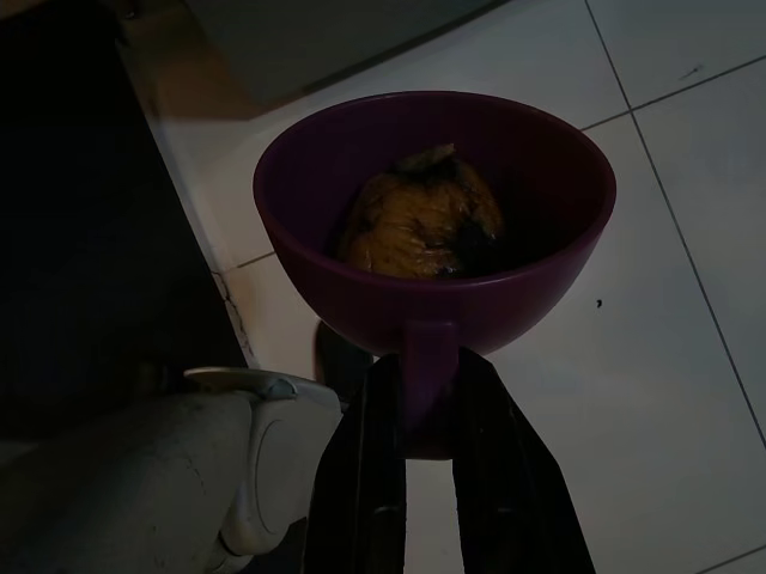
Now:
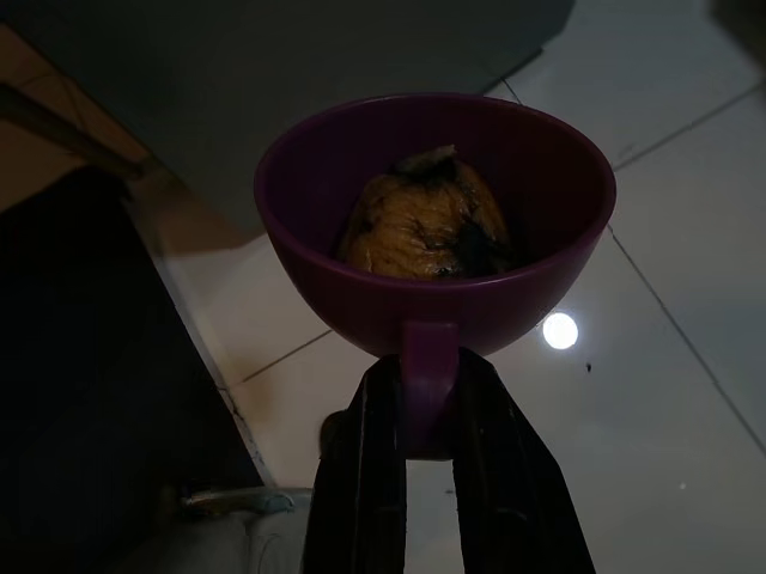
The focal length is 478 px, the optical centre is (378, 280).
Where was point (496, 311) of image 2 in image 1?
on the gripper
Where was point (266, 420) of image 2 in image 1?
[259, 311]
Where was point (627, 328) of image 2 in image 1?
[648, 271]
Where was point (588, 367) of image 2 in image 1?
[598, 303]
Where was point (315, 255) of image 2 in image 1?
on the gripper
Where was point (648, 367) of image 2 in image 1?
[658, 313]
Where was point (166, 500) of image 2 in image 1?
[148, 378]
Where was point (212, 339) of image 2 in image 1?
[209, 217]
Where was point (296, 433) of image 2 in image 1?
[289, 329]
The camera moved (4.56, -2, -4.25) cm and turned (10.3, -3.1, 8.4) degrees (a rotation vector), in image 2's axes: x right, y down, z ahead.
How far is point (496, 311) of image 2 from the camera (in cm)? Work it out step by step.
Match in image 1: it moves with the camera, so can't triangulate
Depth by eye ≈ 9.7 cm
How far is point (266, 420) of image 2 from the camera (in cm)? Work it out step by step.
Match in image 1: (259, 311)
Lens distortion: small
Corrected for the turn = (259, 311) rotated by (-10.3, 3.1, -8.4) degrees = (295, 414)
Shift in x = 295 - 266 = 29 px
Pixels from centre = 295 - 378 = -83 px
Depth = (focal length × move right - pixels from centre × move ahead) / shift = (478 × 4.56 - (-83) × (-4.25)) / 29 = (2179.68 - 352.75) / 29 = 1826.93 / 29 = 63.0 cm
